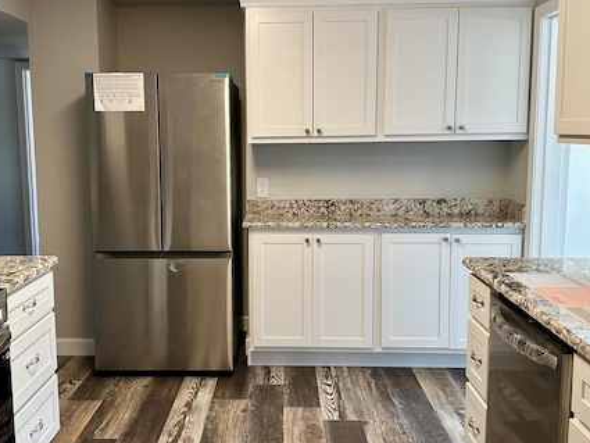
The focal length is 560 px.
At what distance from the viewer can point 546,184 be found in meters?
3.31

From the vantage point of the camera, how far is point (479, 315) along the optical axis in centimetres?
226

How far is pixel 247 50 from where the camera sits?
336 cm

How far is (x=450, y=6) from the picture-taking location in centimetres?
334

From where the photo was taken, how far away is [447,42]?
132 inches

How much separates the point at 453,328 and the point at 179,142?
2.00 metres

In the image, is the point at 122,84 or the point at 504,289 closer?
the point at 504,289

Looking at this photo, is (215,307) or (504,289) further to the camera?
(215,307)

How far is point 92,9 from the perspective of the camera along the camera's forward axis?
11.6 feet

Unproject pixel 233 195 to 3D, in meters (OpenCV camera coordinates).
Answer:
(-0.38, -0.17, 3.49)

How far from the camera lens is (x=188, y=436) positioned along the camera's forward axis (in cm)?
274

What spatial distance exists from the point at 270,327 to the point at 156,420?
90 centimetres

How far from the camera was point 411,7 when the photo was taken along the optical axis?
10.9 feet

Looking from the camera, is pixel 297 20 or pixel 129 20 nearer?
pixel 297 20

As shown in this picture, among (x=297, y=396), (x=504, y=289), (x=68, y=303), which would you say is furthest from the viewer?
(x=68, y=303)

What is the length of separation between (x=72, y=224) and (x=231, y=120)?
132 centimetres

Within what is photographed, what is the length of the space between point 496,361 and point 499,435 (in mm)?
264

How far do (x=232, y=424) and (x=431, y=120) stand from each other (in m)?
2.07

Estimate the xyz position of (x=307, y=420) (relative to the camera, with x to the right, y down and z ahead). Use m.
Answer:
(0.06, 1.02, 2.91)

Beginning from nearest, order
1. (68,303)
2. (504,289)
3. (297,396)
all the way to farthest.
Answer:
1. (504,289)
2. (297,396)
3. (68,303)

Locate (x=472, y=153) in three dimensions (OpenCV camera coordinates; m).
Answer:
(1.16, -0.45, 3.73)

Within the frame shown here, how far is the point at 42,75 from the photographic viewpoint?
357 centimetres

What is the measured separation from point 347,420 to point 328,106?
1.79 metres
